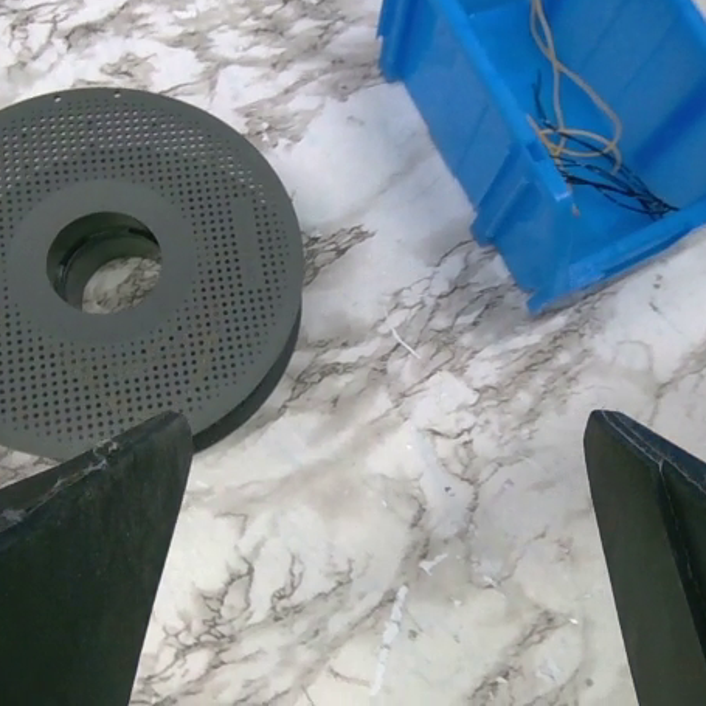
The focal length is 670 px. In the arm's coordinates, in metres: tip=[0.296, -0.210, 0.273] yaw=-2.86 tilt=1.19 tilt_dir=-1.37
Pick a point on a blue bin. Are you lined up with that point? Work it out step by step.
Blue bin: at (638, 45)
Where the gripper would land, going straight down: (320, 508)
Gap right in the picture: about 0.186 m
Gap up in the picture: about 0.288 m
Picture right, in the arm's axes = (cos(yaw), sin(yaw)) = (cos(-2.86), sin(-2.86)) = (-0.961, -0.278)
Picture up, in the arm's axes = (-sin(yaw), cos(yaw)) = (0.278, -0.961)
Move = gap right * picture right + gap up * picture up = 0.186 * (-0.961, -0.278) + 0.288 * (0.278, -0.961) = (-0.099, -0.328) m
Goal = tip + move = (0.296, -0.210) + (-0.099, -0.328) = (0.197, -0.538) m
Length of the move = sqrt((-0.099)^2 + (-0.328)^2) = 0.343 m
Lined up (within 0.02 m)? 0.343 >= 0.02, so no
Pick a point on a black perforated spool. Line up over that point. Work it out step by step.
Black perforated spool: at (100, 174)
Where the gripper would land, going straight down: (320, 508)
Gap right in the picture: about -0.125 m
Gap up in the picture: about 0.162 m
Picture right, in the arm's axes = (cos(yaw), sin(yaw)) = (cos(-2.86), sin(-2.86)) = (-0.961, -0.278)
Picture up, in the arm's axes = (-sin(yaw), cos(yaw)) = (0.278, -0.961)
Move = gap right * picture right + gap up * picture up = -0.125 * (-0.961, -0.278) + 0.162 * (0.278, -0.961) = (0.165, -0.121) m
Goal = tip + move = (0.296, -0.210) + (0.165, -0.121) = (0.461, -0.331) m
Length of the move = sqrt(0.165^2 + (-0.121)^2) = 0.205 m
Already lined up (within 0.02 m)? 0.205 >= 0.02, so no
